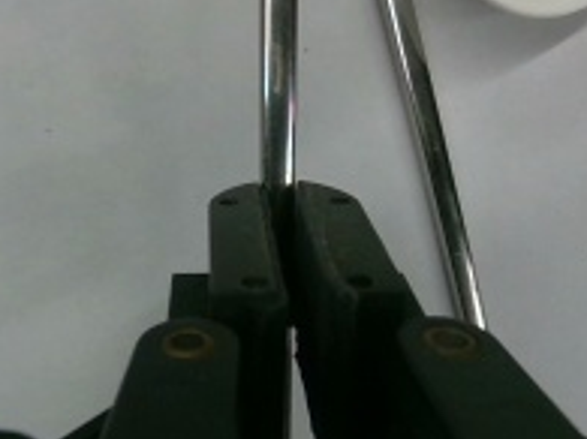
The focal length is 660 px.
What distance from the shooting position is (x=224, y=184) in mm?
143

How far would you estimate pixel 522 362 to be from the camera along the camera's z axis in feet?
0.50

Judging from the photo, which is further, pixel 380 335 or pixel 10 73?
pixel 10 73

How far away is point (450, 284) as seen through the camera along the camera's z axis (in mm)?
149

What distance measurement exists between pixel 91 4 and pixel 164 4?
1.6cm

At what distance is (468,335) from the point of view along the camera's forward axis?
2.91 inches

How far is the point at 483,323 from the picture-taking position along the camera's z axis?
0.492 feet

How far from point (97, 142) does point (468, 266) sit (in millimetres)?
86

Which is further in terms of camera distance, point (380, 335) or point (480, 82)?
point (480, 82)

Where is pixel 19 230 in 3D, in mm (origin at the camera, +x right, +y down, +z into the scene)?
(-60, 2, 138)

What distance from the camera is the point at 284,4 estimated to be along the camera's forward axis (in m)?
0.12

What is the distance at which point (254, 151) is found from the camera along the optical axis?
14.3 centimetres

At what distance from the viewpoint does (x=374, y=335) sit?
75 millimetres

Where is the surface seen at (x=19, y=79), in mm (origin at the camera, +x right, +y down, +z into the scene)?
(-60, -31, 138)

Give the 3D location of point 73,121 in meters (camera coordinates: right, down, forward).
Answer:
(-0.048, -0.022, 0.139)

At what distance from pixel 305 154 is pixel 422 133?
1.04 inches

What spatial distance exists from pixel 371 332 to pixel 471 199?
0.08 m

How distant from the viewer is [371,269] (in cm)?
8.1

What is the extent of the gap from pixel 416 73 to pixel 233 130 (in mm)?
42

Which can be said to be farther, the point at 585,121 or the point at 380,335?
the point at 585,121

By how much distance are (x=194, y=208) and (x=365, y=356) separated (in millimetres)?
76
